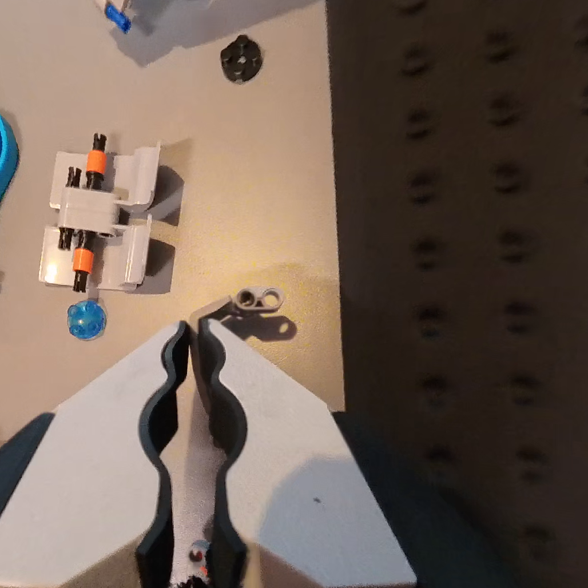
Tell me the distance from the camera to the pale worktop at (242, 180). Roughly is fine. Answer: 7 in
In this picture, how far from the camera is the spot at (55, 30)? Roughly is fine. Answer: 8 in
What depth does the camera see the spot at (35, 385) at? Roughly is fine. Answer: 7 in
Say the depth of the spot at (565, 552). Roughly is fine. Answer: 5 in
